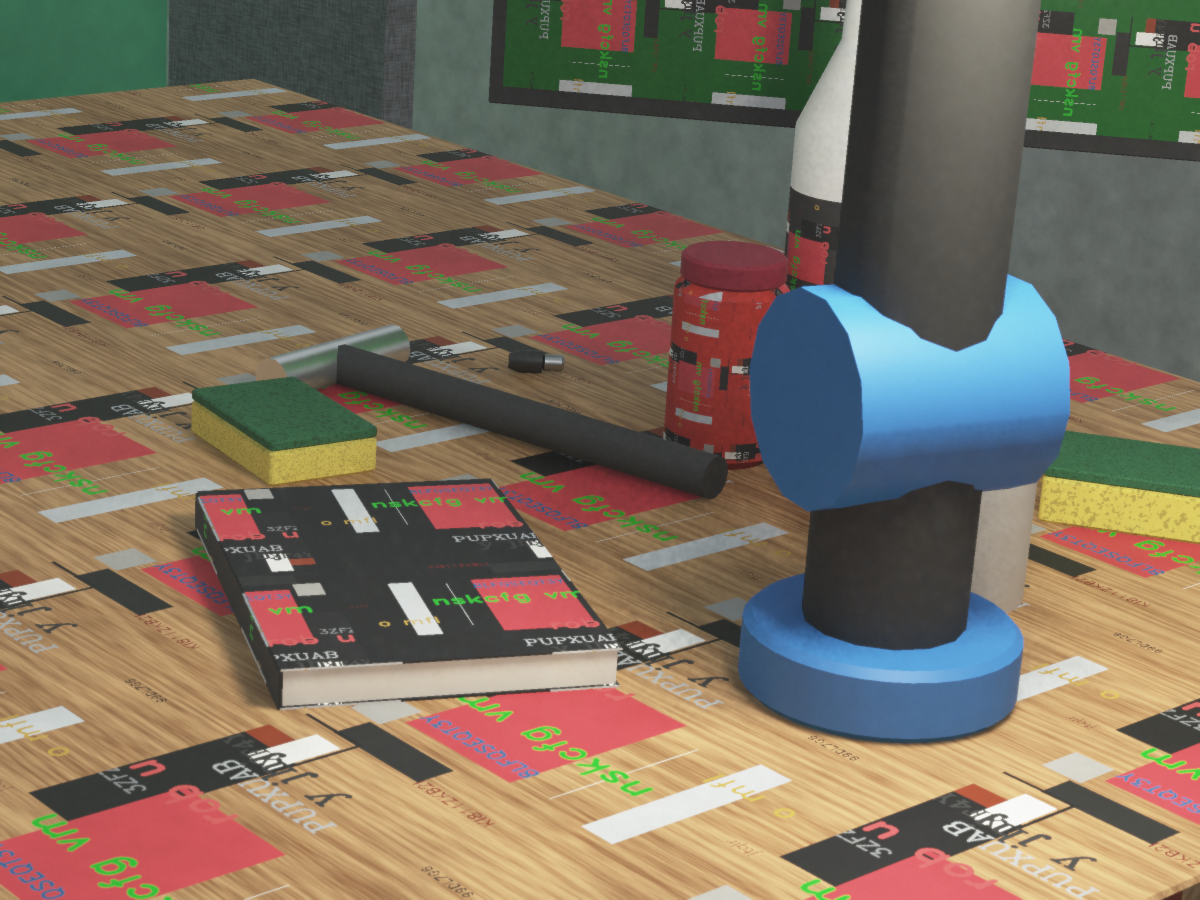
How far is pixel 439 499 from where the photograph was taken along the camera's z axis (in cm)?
139.3

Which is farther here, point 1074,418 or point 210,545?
point 1074,418

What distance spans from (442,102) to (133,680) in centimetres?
389.8

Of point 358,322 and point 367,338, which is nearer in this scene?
point 367,338

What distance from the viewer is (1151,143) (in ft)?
5.607

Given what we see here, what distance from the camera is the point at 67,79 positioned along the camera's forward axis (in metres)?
5.382

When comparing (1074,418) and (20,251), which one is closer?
(1074,418)

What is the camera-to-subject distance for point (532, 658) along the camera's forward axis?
121.1cm

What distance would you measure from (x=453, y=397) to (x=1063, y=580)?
1.258ft

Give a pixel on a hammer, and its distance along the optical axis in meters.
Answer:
[495, 409], 1.546 meters

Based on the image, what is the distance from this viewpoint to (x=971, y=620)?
4.060 feet

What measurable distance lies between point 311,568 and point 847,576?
268mm

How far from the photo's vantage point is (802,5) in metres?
1.705

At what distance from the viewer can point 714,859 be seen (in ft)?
3.512

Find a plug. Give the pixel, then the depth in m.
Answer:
(534, 361), 1.673 m

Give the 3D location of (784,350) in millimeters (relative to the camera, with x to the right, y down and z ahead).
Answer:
(82, -44, 1187)

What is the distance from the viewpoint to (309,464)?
146.0 centimetres

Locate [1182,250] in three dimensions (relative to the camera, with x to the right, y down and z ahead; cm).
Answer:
(87.6, -30.0, 400.4)

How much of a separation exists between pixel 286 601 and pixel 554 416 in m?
0.316
